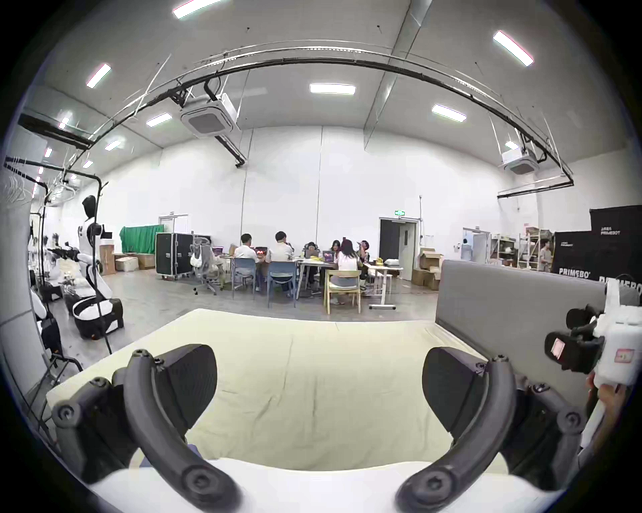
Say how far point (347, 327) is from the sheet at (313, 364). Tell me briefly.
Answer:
approx 0.52m
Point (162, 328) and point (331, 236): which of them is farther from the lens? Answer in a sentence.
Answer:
That would be point (331, 236).
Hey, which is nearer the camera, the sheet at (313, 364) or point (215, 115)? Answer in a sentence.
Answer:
The sheet at (313, 364) is in front.
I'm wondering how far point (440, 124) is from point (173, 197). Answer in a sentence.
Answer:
That's roughly 10.36m.
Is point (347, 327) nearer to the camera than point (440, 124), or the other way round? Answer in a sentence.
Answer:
It's point (347, 327).
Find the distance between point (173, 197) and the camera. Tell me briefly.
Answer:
Roughly 5.90m.
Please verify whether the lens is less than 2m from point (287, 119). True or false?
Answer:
false
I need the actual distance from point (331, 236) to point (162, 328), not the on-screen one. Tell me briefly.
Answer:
5.51m
